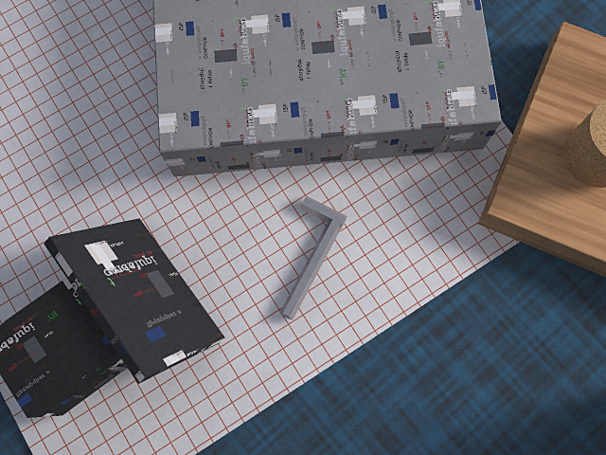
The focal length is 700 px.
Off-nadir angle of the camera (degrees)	14
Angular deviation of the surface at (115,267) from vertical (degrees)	36
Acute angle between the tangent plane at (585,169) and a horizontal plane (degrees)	90
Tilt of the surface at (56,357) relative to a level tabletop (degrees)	0
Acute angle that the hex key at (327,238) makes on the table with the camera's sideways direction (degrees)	62
